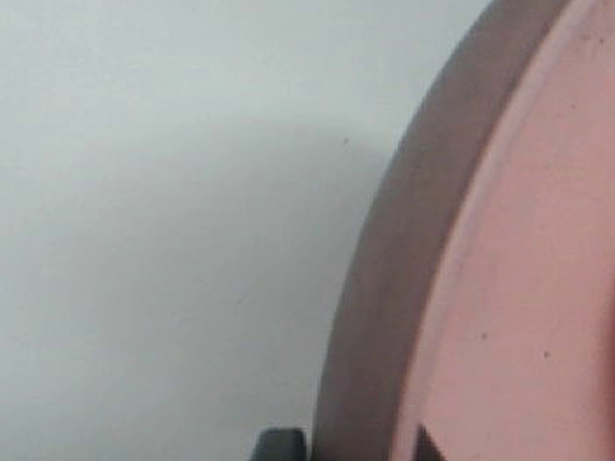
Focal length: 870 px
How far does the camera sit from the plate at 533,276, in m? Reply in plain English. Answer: Looking through the camera, the plate at 533,276 is about 0.144m away.
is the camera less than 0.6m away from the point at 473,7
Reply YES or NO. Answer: YES
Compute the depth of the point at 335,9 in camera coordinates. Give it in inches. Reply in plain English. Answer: The z-distance from the camera to the point at 335,9 is 11.8in.
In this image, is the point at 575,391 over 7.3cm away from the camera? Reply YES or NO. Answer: YES
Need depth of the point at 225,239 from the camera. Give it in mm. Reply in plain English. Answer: The estimated depth of the point at 225,239 from the camera is 277mm.
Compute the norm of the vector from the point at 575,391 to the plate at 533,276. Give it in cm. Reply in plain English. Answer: The straight-line distance between the point at 575,391 and the plate at 533,276 is 2.4cm.
